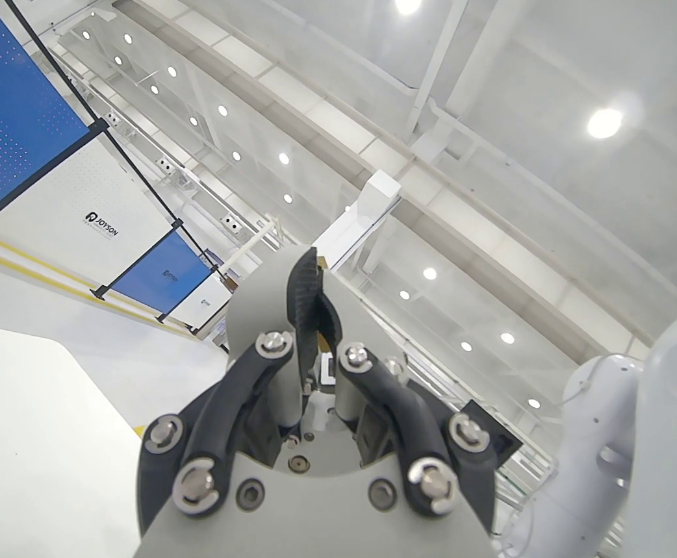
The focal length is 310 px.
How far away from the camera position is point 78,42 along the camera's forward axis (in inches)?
250.53

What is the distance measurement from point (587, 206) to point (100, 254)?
18.372 feet

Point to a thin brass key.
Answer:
(321, 263)

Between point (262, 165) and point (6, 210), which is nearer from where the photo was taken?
point (6, 210)

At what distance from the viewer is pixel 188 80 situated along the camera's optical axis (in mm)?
6060

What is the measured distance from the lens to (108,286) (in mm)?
2790

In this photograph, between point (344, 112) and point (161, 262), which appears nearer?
point (161, 262)

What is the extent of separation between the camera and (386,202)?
4392 millimetres

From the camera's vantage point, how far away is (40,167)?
66.05 inches

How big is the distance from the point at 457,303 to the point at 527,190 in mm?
2336

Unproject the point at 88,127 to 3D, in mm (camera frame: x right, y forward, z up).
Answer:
(-1545, 1783, 938)

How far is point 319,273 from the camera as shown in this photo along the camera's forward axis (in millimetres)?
135

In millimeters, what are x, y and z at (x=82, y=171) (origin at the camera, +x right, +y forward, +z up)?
(-1723, 1951, 722)

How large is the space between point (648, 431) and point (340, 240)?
4457 mm

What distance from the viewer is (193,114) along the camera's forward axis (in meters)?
6.746

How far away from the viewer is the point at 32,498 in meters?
0.274

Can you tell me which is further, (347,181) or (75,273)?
(347,181)

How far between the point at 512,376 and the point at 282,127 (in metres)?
6.571
